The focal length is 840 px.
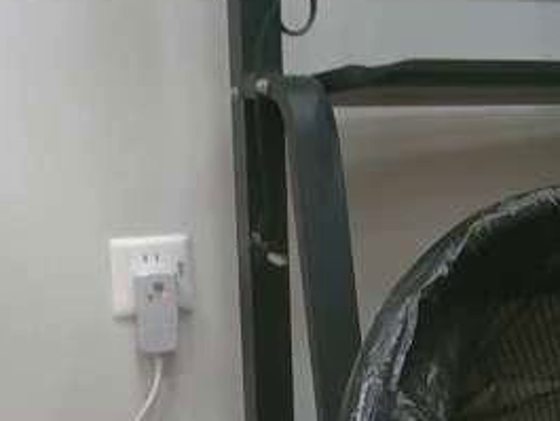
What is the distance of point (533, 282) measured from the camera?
0.836 feet

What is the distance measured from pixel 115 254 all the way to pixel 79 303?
6.3cm

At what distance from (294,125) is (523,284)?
0.433 metres

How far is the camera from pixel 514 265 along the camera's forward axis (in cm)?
24.6

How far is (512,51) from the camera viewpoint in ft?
3.368

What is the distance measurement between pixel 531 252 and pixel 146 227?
2.229 ft

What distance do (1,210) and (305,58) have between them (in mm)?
364

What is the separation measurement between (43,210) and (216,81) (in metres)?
0.227

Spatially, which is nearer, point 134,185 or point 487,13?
point 134,185

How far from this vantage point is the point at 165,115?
2.916 feet

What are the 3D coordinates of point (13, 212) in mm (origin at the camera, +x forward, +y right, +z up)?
(843, -267, -4)

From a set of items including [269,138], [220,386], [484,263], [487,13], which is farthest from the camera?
[487,13]

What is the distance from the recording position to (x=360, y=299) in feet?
3.192

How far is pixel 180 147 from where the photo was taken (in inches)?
35.30

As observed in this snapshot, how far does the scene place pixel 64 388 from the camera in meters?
0.868

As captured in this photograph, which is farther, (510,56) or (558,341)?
(510,56)

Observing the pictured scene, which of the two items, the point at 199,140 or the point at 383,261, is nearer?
the point at 199,140

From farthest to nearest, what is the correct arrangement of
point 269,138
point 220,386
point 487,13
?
point 487,13 > point 220,386 > point 269,138

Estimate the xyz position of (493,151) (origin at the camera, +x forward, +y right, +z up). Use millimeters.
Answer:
(1023, 262, 71)

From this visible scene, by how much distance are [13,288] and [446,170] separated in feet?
1.682

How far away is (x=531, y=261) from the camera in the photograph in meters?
0.247

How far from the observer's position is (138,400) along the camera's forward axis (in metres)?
0.895

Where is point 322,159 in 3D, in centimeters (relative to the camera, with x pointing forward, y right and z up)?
(67.1, 3.4, 3.9)
